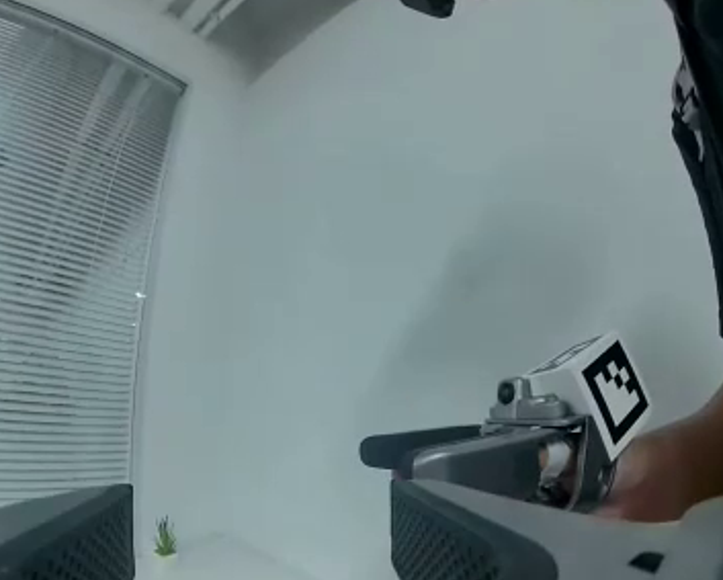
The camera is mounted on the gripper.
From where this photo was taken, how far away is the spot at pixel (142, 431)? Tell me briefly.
Somewhere near 64.8 centimetres.

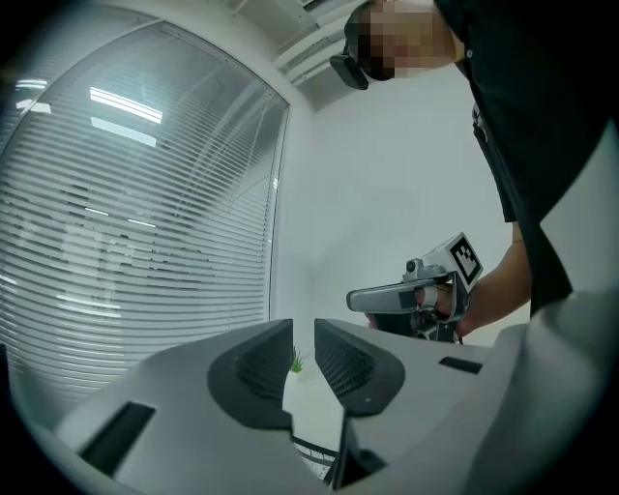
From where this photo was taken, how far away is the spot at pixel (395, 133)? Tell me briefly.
Somewhere near 64.3 centimetres.

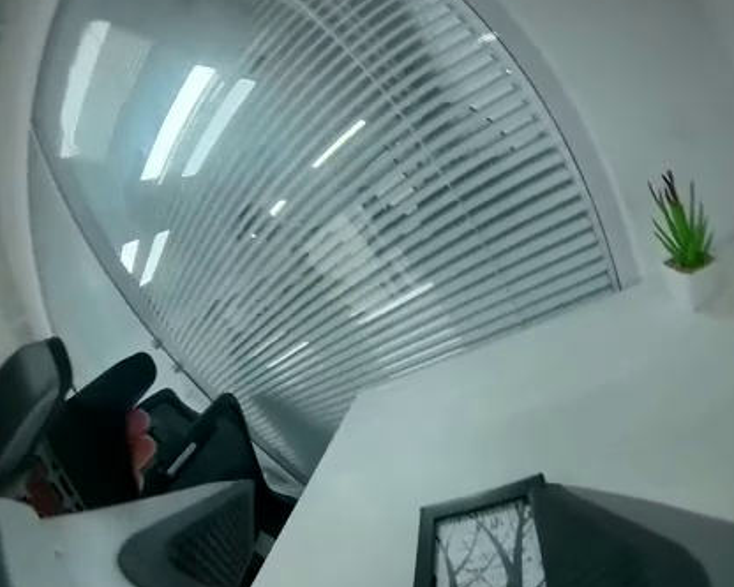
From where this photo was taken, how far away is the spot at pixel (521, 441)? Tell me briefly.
Somewhere near 19.7 centimetres.

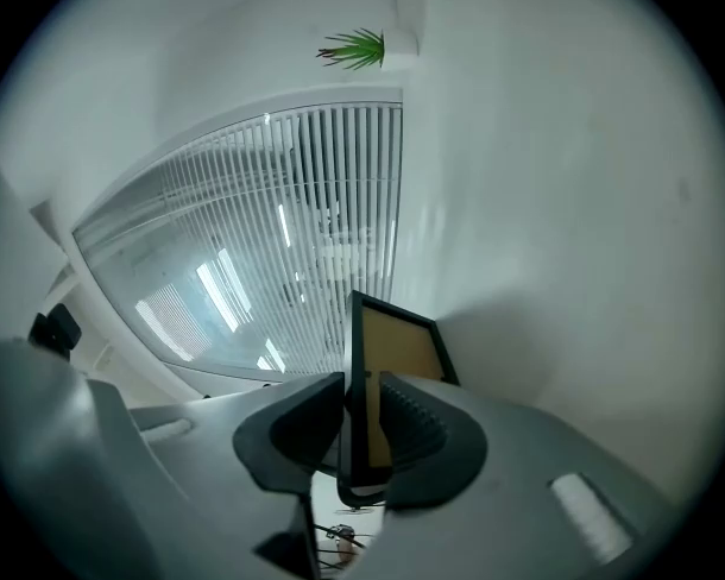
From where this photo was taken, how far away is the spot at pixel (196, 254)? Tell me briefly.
Somewhere near 43.6 centimetres.

